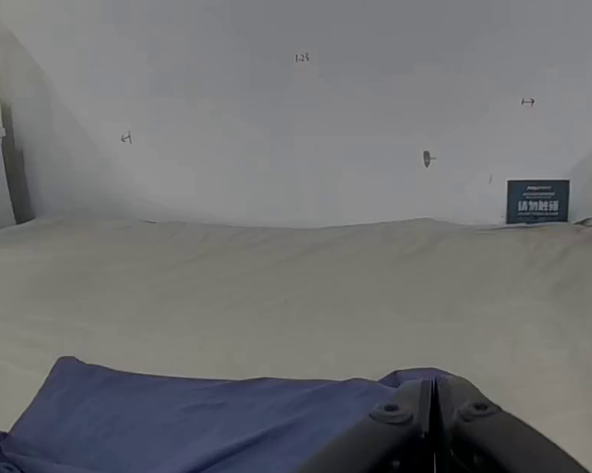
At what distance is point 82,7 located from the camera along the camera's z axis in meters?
1.316

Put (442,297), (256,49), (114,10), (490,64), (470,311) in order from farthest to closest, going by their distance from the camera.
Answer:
(114,10) → (256,49) → (490,64) → (442,297) → (470,311)

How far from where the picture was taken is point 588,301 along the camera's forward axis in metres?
0.595

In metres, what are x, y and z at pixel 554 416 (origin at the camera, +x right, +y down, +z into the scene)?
(0.281, 0.220, 0.410)

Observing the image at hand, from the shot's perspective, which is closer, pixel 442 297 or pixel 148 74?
pixel 442 297

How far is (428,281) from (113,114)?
1181 millimetres

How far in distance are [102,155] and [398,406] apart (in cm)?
158.6

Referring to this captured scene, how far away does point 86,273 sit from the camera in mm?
993

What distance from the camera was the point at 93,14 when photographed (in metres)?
1.307

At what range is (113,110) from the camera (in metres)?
1.392

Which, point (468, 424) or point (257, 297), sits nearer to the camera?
point (468, 424)

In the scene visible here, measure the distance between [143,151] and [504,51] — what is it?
45.24 inches

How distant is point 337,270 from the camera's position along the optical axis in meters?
0.893

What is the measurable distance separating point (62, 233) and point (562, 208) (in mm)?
1524

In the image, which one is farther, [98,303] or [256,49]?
[256,49]

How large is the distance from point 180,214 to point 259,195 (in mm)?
306

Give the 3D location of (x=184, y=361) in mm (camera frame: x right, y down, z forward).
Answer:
(-176, 187, 642)

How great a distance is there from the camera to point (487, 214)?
109.6 centimetres

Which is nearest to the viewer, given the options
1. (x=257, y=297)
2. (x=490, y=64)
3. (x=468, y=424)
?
(x=468, y=424)

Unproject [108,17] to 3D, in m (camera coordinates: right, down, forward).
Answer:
(-0.689, -0.695, 1.291)

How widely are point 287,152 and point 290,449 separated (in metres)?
0.904

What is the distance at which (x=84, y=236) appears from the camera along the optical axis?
50.05 inches

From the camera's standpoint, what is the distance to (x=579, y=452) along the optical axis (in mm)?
351
